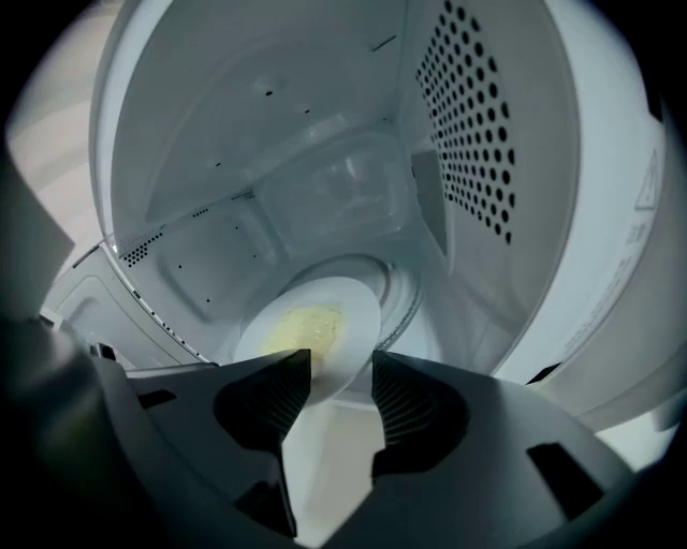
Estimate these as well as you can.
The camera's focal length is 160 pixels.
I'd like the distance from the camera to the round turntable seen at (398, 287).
17.1 cm.

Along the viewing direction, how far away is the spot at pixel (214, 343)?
19.3 cm.

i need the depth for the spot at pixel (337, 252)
29.4 cm.

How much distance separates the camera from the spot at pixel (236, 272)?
27.2 cm.

